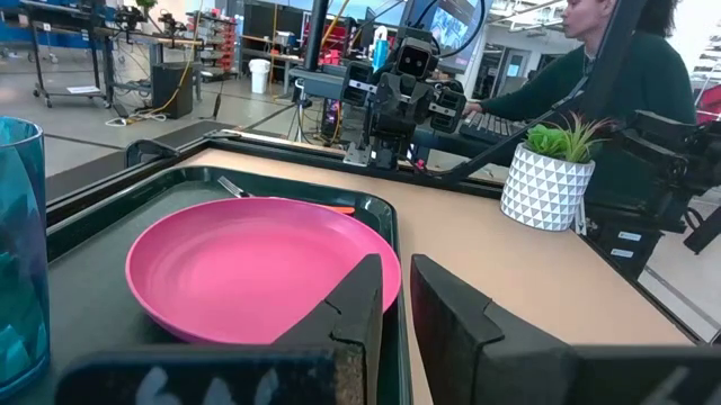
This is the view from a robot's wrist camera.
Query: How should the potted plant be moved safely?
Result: Grip the pot firmly by its sides and keep it upright, avoiding the leaves.
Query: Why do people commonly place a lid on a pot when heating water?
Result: A lid traps heat and steam, so the water boils sooner and less energy is used.
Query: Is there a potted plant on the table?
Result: Yes, a potted plant stands on the table.
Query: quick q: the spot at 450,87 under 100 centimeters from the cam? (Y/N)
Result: Y
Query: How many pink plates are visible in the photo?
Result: There is one pink plate visible.
